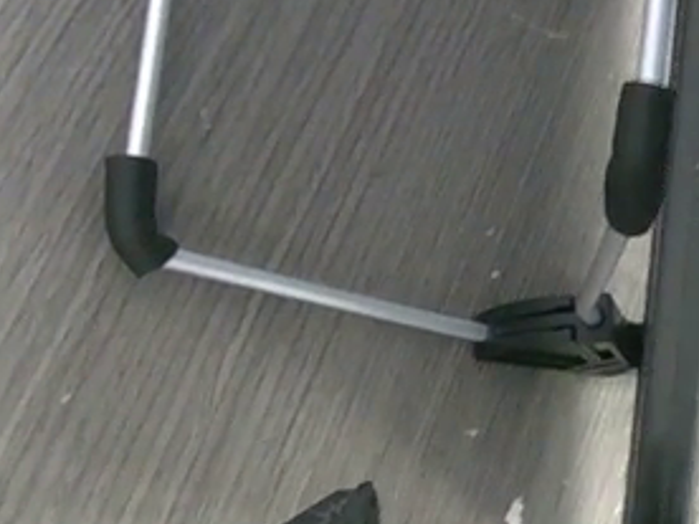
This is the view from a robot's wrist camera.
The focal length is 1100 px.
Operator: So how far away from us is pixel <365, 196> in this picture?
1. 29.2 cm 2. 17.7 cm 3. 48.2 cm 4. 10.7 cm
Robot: 1. 29.2 cm
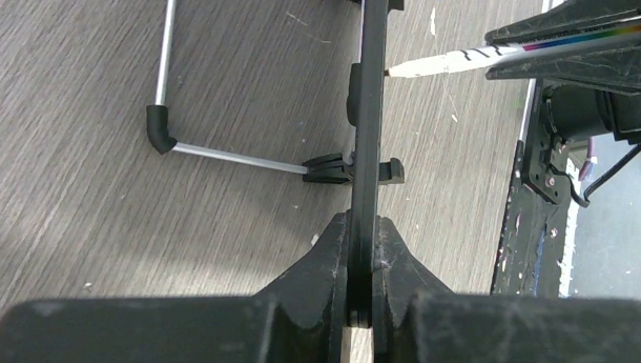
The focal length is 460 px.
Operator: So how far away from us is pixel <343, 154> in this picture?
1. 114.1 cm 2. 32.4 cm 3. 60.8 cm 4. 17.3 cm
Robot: 2. 32.4 cm
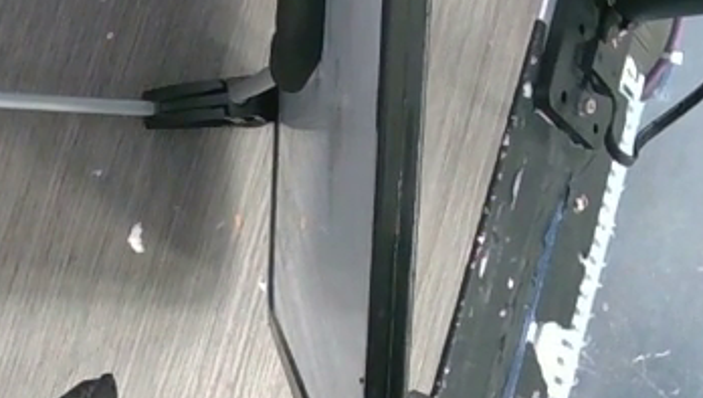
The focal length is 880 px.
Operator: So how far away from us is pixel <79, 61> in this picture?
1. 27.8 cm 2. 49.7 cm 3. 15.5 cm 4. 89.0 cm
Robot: 1. 27.8 cm
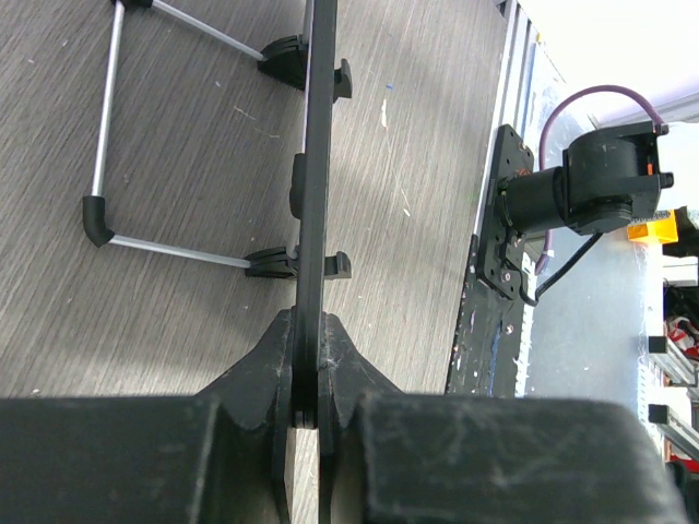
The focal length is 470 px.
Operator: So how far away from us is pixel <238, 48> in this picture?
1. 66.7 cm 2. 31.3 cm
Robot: 2. 31.3 cm
